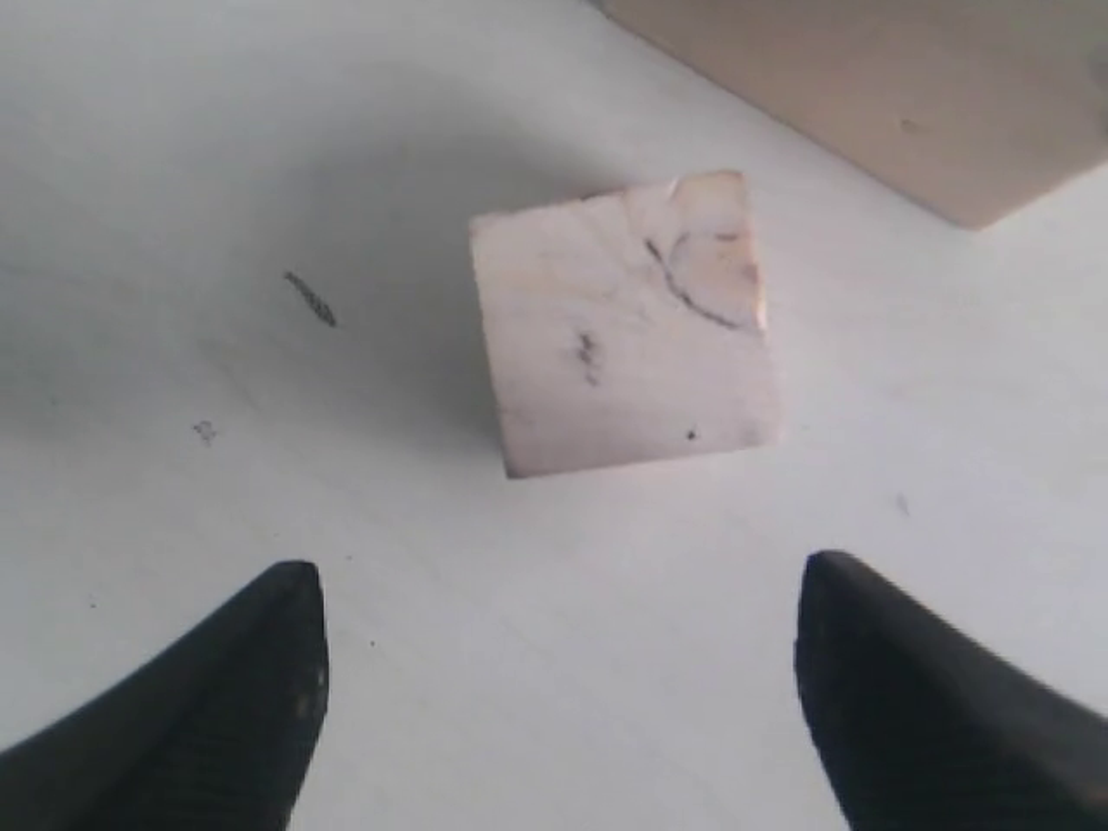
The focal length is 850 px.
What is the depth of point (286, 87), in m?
0.166
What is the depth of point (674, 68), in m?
0.160
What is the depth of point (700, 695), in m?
0.155
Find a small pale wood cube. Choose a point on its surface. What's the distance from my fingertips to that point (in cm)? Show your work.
Where the fingertips would meet: at (562, 620), depth ~ 12.0 cm
Small pale wood cube: at (625, 302), depth ~ 12.1 cm
Ahead = object depth - fingertip depth = 12.1 - 12.0 = 0.1 cm
Right of the fingertips ~ 0.9 cm
Down from the fingertips ~ -4.5 cm
Straight-line distance = sqrt(ahead**2 + right**2 + down**2) = sqrt(0.1**2 + 0.9**2 + (-4.5)**2) = 4.6 cm
